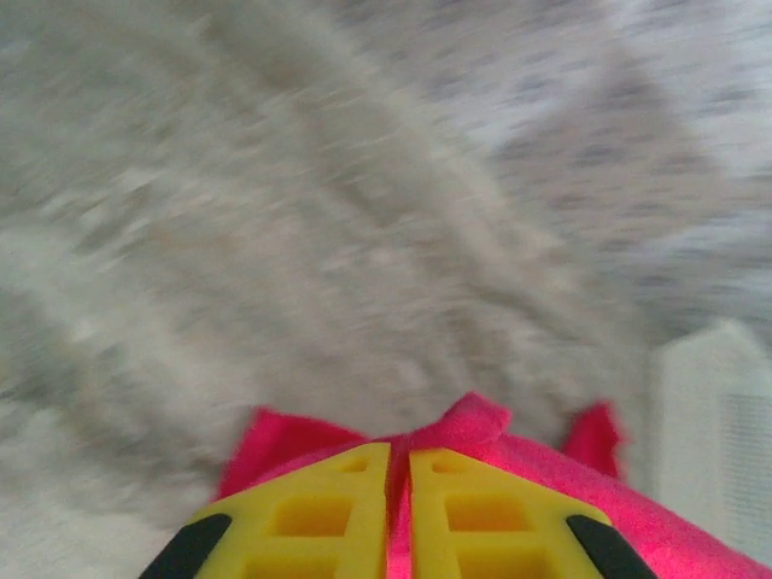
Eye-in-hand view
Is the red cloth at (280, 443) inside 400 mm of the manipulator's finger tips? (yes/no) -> yes
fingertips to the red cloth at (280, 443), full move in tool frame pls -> 85 mm left; 177 mm down; 192 mm forward
